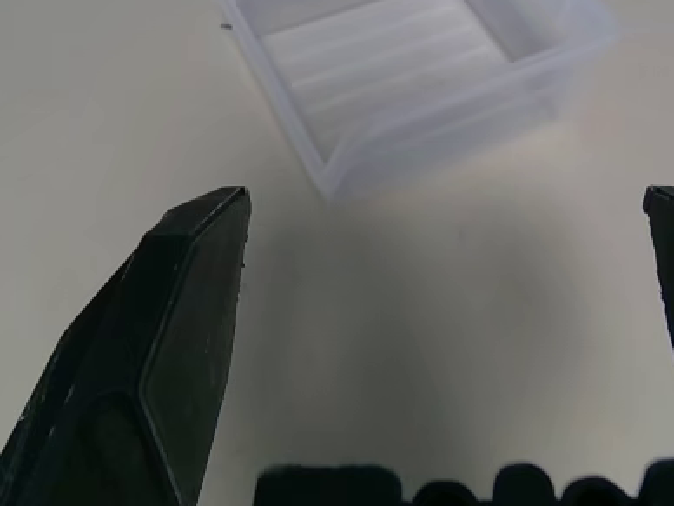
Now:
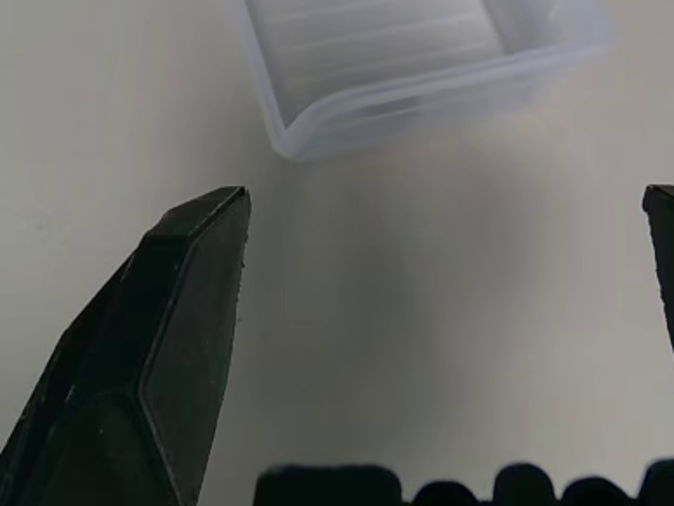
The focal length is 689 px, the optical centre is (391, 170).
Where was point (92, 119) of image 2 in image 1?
[143, 192]
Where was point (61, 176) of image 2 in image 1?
[120, 247]
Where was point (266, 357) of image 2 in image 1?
[342, 388]
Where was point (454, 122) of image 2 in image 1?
[485, 142]
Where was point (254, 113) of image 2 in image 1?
[293, 164]
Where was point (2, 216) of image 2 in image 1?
[69, 292]
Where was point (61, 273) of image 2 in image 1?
hidden
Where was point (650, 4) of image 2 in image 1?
[649, 9]
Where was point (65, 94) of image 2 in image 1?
[114, 175]
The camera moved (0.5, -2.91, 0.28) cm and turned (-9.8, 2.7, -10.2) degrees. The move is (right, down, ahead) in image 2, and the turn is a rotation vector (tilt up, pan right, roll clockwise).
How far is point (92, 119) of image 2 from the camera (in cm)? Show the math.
Same point in image 1: (143, 192)
Lens distortion: small
Without the rotation = (143, 192) rotated by (9.8, -2.7, 10.2) degrees = (112, 24)
Disparity in y = 24 - 119 = -95 px
Pixels from centre = 24 - 170 = -146 px
Depth = (focal length × move down - pixels from centre × move ahead) / disparity = (689 × (-2.91) - (-146) × 0.28) / (-95) = (-2004.99 - (-40.88)) / (-95) = -1964.11 / (-95) = 20.7 cm
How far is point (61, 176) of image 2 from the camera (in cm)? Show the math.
Same point in image 1: (120, 247)
Lens distortion: small
Without the rotation = (120, 247) rotated by (9.8, -2.7, 10.2) degrees = (82, 77)
Disparity in y = 77 - 176 = -99 px
Pixels from centre = 77 - 170 = -93 px
Depth = (focal length × move down - pixels from centre × move ahead) / disparity = (689 × (-2.91) - (-93) × 0.28) / (-99) = (-2004.99 - (-26.04)) / (-99) = -1978.95 / (-99) = 20.0 cm
